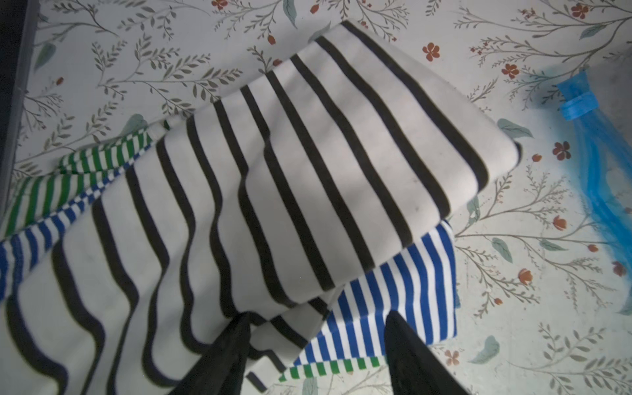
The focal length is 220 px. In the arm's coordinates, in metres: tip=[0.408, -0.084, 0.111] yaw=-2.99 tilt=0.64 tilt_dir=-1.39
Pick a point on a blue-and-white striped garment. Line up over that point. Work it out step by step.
Blue-and-white striped garment: at (411, 285)
Spot straight below the gripper: (316, 316)
Offset right in the image: about 0.052 m
Offset up in the image: about 0.008 m
Image right, in the arm's axes = (cos(yaw), sin(yaw)) = (cos(-2.99), sin(-2.99)) = (-0.989, -0.151)
Image up, in the arm's axes = (-sin(yaw), cos(yaw)) = (0.151, -0.989)
Move = offset right * image right + offset up * image up = 0.052 * (-0.989, -0.151) + 0.008 * (0.151, -0.989) = (-0.050, -0.016) m
Target = tip + move = (0.408, -0.084) + (-0.050, -0.016) = (0.358, -0.100) m
Length of the move = sqrt((-0.050)^2 + (-0.016)^2) = 0.052 m
Lined up already (within 0.02 m)? 0.052 >= 0.02, so no
